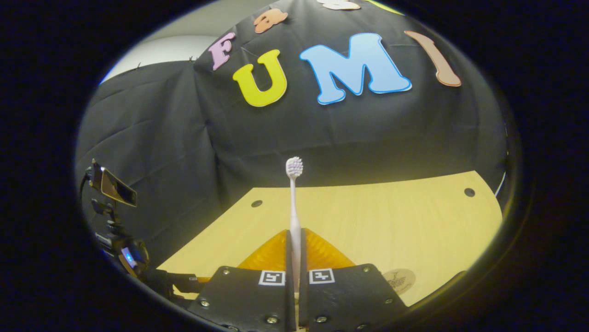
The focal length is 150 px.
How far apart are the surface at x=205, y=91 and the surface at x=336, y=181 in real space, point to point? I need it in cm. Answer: About 98.8 centimetres
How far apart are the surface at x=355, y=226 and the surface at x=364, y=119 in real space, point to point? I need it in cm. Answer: About 40.5 centimetres
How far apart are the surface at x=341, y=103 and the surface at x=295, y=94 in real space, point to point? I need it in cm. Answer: About 19.8 centimetres
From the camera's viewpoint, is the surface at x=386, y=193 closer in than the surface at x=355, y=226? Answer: Nope
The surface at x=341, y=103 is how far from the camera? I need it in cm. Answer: About 48.1 centimetres
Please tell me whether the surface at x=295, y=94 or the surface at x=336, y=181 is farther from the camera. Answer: The surface at x=336, y=181
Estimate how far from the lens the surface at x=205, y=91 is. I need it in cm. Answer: About 69.5 centimetres
